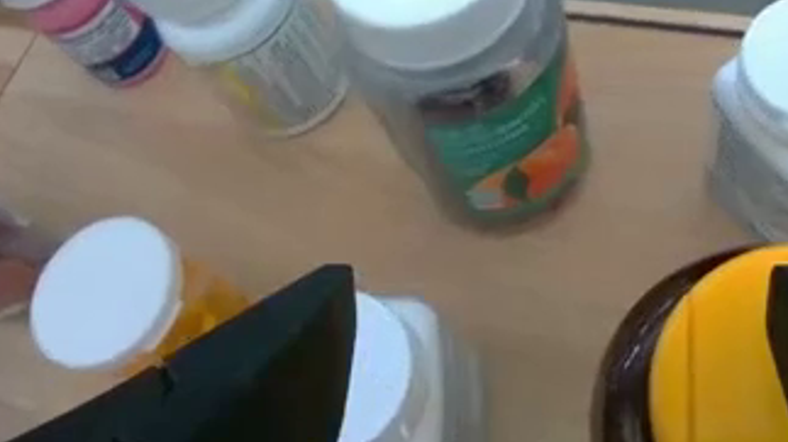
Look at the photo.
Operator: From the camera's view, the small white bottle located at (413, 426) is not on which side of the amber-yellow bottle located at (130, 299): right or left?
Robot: left
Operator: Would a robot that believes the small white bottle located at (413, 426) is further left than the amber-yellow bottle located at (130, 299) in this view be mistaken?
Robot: yes
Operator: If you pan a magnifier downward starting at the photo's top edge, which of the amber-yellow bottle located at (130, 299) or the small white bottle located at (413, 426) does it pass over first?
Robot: the amber-yellow bottle
